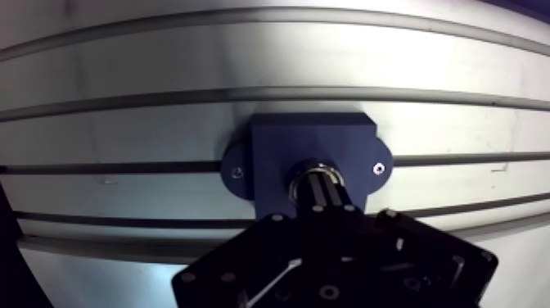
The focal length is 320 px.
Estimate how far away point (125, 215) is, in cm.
23.3
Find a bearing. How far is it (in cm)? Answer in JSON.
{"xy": [313, 166], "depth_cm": 18.5}
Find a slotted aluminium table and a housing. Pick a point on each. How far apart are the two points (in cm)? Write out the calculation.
Slotted aluminium table: at (245, 65), depth: about 18.6 cm
Housing: at (311, 139), depth: about 18.4 cm
Gap across the image: about 6.0 cm
Depth gap = 18.6 - 18.4 = 0.2 cm
Distance = sqrt(gap across the image^2 + depth gap^2) = sqrt(6.0^2 + 0.2^2) = 6.0 cm
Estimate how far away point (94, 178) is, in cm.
22.0
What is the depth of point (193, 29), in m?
0.176
